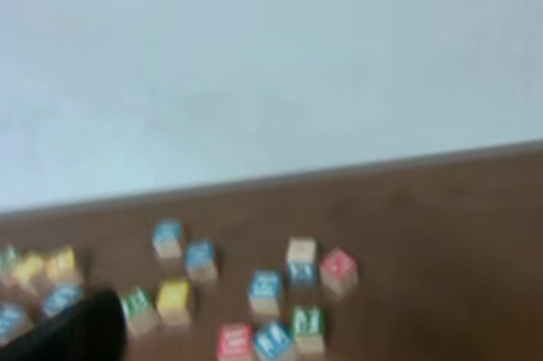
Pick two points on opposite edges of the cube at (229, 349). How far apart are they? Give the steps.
Actual size: about 3.2 cm
Opposite edges: (216, 351), (250, 348)
Size in the image = sqrt((250 - 216)^2 + (351 - 348)^2) = 34 px
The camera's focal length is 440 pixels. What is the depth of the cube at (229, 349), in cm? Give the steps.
Distance = focal length * actual size / size in the image = 440 * 3.2 / 34 = 41.4 cm
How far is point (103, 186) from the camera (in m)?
0.65
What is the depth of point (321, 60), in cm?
56.7
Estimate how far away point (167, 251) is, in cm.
54.2
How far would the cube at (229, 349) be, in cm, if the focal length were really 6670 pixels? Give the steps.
Distance = focal length * actual size / size in the image = 6670 * 3.2 / 34 = 627.8 cm
